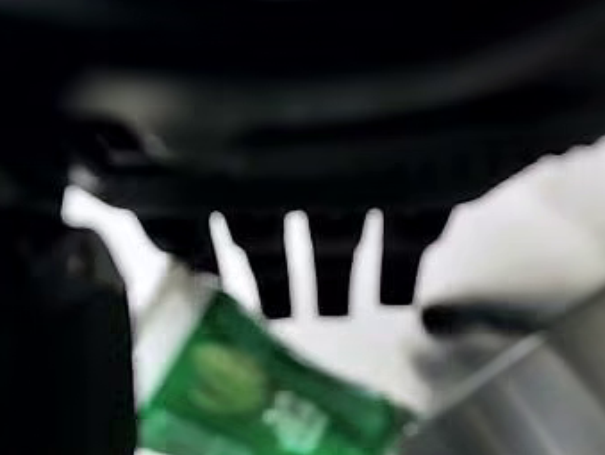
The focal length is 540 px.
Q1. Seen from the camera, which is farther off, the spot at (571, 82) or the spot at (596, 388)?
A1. The spot at (596, 388)

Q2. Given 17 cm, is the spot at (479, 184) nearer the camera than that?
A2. Yes

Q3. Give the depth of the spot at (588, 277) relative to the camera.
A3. Approx. 16.4 cm

